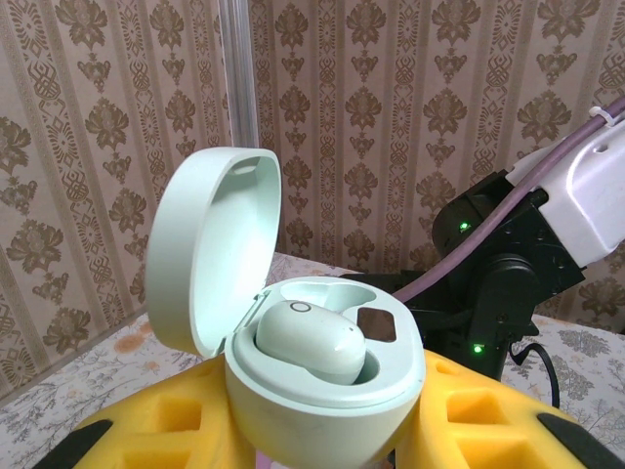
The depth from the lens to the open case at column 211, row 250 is 9.1 cm.
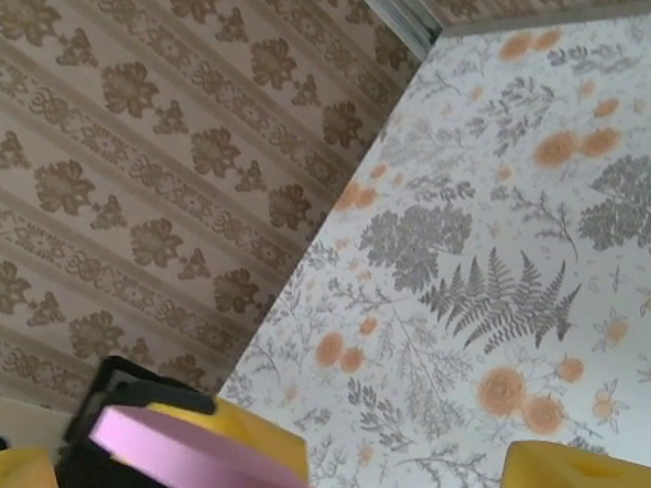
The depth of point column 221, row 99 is 76.1 cm.
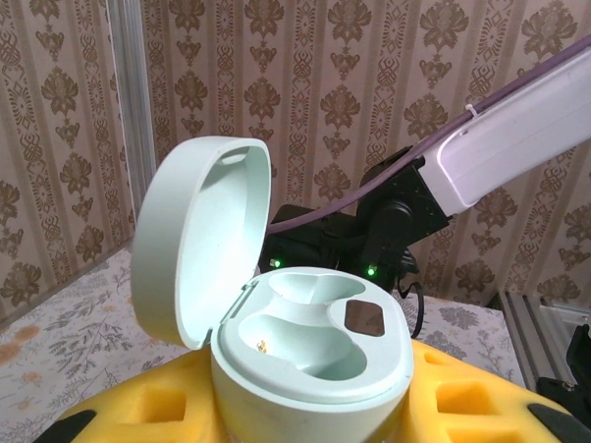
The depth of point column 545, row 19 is 52.1 cm.
